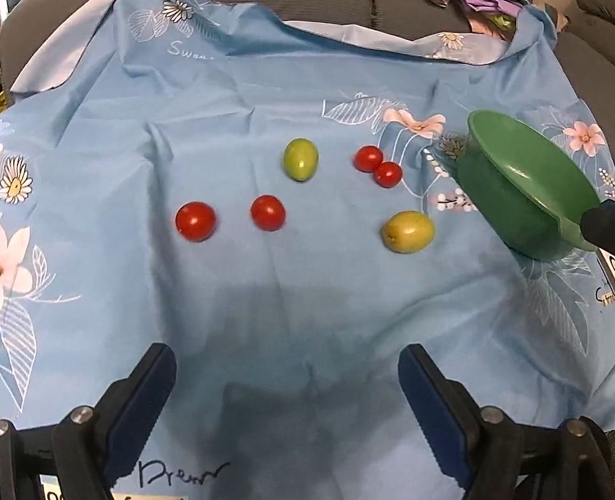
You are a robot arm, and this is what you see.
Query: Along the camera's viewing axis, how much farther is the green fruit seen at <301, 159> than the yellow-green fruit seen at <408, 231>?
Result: It's 4.0 centimeters farther away.
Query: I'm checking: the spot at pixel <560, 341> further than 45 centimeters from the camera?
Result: No.
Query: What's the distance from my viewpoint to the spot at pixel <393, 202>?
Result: It's roughly 31.1 centimeters from the lens.
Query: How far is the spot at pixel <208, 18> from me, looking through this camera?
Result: The camera is 41.9 centimeters from the spot at pixel <208, 18>.
